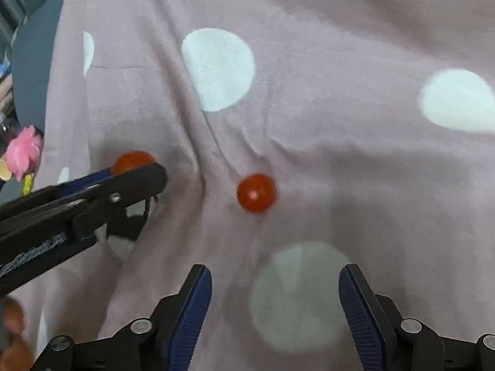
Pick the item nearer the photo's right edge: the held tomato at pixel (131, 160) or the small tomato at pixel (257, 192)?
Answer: the small tomato
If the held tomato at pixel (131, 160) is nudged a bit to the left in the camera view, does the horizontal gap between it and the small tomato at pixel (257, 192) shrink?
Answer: no
